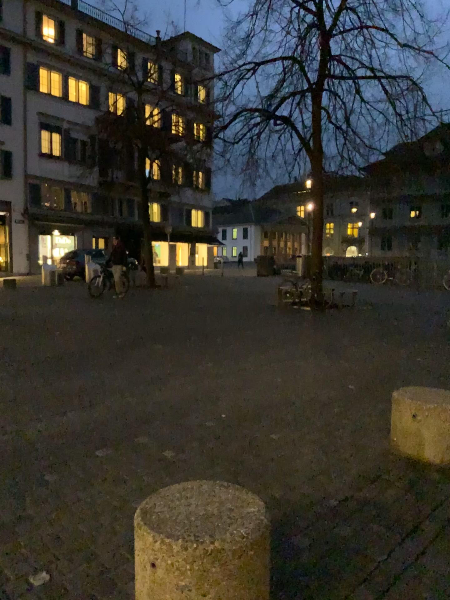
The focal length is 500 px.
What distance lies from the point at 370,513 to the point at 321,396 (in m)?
2.21

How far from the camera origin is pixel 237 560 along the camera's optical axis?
5.48 ft

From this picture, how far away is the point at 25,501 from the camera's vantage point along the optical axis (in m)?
2.67

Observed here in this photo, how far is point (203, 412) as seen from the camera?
4324 mm

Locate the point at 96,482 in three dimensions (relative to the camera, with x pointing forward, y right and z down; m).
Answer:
(2.92, -0.75, 1.11)

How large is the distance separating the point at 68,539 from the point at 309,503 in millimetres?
1275

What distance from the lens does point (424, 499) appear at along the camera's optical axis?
2.83m

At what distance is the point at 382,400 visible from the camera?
15.5ft

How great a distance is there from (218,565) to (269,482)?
143 centimetres

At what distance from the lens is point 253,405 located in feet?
14.9

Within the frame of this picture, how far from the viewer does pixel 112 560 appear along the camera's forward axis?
85.7 inches

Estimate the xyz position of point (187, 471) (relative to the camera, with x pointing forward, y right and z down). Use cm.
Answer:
(311, -23, 111)

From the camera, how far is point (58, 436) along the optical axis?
3.62m

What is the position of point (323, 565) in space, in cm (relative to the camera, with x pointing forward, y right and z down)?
(221, 44, 120)

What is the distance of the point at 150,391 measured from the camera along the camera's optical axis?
493 cm
